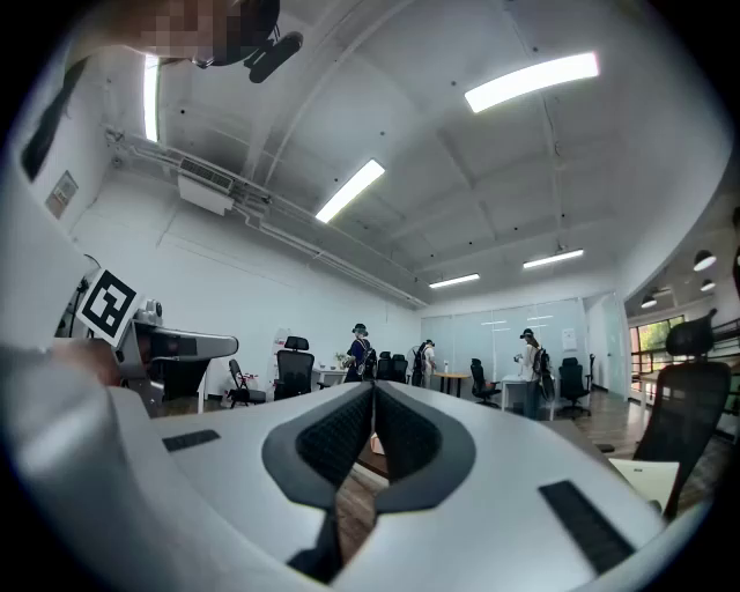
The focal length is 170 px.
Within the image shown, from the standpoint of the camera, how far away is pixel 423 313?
18.116 feet

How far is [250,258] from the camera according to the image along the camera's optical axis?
2681 millimetres

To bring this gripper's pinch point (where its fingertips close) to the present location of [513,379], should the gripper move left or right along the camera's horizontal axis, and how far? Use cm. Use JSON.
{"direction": "right", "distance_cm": 268.9}

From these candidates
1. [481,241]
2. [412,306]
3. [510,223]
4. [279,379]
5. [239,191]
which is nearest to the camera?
[279,379]

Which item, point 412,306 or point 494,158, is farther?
point 412,306

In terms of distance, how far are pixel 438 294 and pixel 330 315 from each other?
3.49 metres

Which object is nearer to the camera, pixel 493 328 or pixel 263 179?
pixel 263 179

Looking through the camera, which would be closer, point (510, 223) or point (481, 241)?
point (510, 223)

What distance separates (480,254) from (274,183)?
4570mm

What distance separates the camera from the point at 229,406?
1.82 metres

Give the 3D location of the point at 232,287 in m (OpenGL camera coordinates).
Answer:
(-2.311, 0.144, -2.424)

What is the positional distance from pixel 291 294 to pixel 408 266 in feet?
10.91

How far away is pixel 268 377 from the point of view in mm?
2513

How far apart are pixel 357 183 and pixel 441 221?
7.474ft

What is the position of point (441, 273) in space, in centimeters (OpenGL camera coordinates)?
(206.9, 69.1, -511.0)

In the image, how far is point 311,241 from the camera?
3.48 m

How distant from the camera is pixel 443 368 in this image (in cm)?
417.9

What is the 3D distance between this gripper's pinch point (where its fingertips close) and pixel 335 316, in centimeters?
369.6

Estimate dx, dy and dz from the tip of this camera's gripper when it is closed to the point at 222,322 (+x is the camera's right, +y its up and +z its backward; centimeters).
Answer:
(-235.6, -35.4, -211.9)

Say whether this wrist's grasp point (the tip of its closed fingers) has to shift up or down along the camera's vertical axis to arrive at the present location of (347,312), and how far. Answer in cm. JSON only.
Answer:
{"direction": "down", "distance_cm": 32.7}

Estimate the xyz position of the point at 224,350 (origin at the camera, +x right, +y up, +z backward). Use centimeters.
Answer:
(-18.0, -6.7, -16.9)

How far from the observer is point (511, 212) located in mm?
2651

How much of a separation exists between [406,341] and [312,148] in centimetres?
510.1

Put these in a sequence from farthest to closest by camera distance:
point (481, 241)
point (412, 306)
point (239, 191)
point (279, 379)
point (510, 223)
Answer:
1. point (412, 306)
2. point (481, 241)
3. point (510, 223)
4. point (239, 191)
5. point (279, 379)

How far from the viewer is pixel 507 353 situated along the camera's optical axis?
11.157 ft

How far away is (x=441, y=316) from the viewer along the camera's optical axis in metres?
5.03

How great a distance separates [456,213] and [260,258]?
3.79 m
